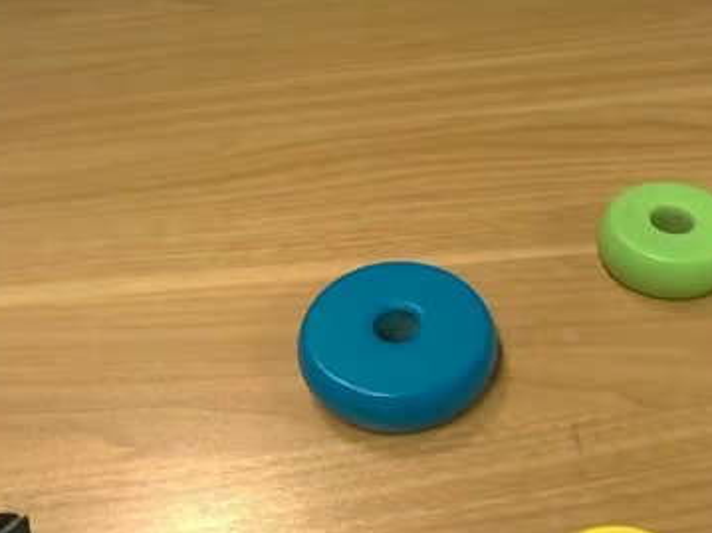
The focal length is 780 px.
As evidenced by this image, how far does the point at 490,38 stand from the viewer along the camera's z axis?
445 millimetres

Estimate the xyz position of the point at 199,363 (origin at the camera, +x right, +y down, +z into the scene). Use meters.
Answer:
(-0.056, 0.035, 0.280)

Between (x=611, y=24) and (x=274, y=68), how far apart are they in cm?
19.6

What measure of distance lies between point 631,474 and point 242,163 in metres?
0.227

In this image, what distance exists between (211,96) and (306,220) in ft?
0.407

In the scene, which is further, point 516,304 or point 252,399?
point 516,304

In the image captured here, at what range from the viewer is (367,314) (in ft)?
0.864

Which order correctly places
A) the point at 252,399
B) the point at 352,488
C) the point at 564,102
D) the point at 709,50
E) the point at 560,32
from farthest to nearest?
the point at 560,32 → the point at 709,50 → the point at 564,102 → the point at 252,399 → the point at 352,488

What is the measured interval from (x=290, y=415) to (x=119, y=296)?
0.312ft

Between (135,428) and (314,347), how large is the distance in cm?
6.6

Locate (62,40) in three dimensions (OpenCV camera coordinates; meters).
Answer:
(-0.179, -0.138, 0.486)

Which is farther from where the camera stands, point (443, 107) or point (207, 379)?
point (443, 107)

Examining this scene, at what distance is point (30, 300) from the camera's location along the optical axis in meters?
0.313

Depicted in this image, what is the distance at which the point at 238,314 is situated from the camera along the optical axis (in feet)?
0.976

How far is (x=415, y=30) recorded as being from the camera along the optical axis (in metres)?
0.458

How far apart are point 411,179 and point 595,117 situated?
102 mm

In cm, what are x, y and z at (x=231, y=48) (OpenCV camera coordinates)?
(-7.2, -12.7, 46.0)

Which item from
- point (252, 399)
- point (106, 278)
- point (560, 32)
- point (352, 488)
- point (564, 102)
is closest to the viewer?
point (352, 488)

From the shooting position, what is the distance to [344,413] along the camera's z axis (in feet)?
0.803

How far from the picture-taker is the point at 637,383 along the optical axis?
0.840 ft

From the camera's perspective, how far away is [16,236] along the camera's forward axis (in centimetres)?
34.4

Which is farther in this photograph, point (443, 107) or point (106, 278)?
point (443, 107)

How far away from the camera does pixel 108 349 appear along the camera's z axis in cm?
28.9
